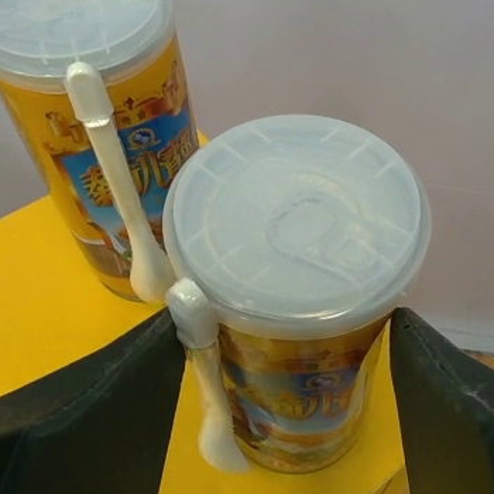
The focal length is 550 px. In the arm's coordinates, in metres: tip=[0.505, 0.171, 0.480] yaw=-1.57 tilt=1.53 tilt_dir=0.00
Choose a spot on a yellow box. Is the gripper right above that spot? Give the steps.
Yellow box: at (6, 305)
Spot straight below the gripper: (286, 321)
Gap right in the image ~ -0.146 m
Gap up in the image ~ 0.071 m
Image right, in the arm's axes = (cos(yaw), sin(yaw)) = (cos(-1.57), sin(-1.57)) = (0.001, -1.000)
Image up, in the arm's axes = (-sin(yaw), cos(yaw)) = (1.000, 0.001)
Move = gap right * image right + gap up * image up = -0.146 * (0.001, -1.000) + 0.071 * (1.000, 0.001) = (0.071, 0.146) m
Goal = tip + move = (0.505, 0.171) + (0.071, 0.146) = (0.576, 0.317) m
Distance to move = sqrt(0.071**2 + 0.146**2) = 0.162 m
Lined up (within 0.02 m)? 0.162 >= 0.02, so no
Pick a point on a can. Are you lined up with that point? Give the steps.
Can: at (297, 218)
Spot straight below the gripper: (286, 321)
Gap right in the image ~ 0.002 m
Gap up in the image ~ 0.008 m
Image right, in the arm's axes = (cos(yaw), sin(yaw)) = (cos(-1.57), sin(-1.57)) = (0.001, -1.000)
Image up, in the arm's axes = (-sin(yaw), cos(yaw)) = (1.000, 0.001)
Move = gap right * image right + gap up * image up = 0.002 * (0.001, -1.000) + 0.008 * (1.000, 0.001) = (0.008, -0.002) m
Goal = tip + move = (0.505, 0.171) + (0.008, -0.002) = (0.513, 0.169) m
Distance to move = sqrt(0.008**2 + (-0.002)**2) = 0.008 m
Lined up (within 0.02 m)? 0.008 < 0.02, so yes
